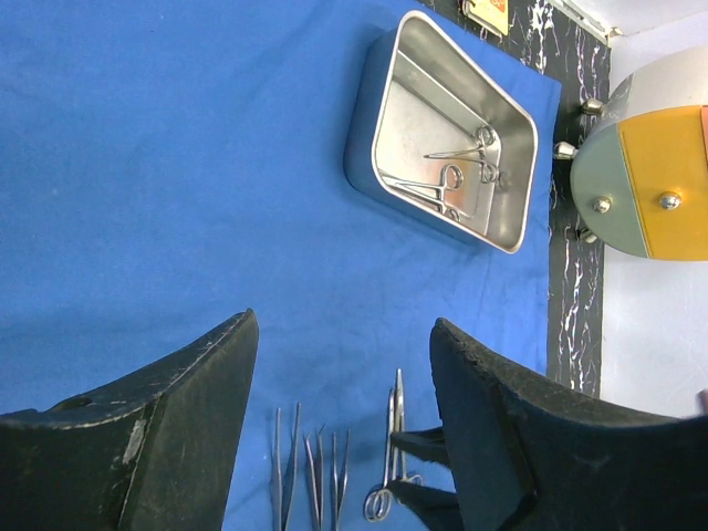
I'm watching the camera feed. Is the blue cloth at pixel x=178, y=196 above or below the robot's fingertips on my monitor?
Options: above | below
above
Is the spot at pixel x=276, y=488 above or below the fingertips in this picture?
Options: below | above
below
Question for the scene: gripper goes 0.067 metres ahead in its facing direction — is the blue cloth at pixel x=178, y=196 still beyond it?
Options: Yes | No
Yes
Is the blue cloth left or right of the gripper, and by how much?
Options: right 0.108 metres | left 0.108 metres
left 0.108 metres
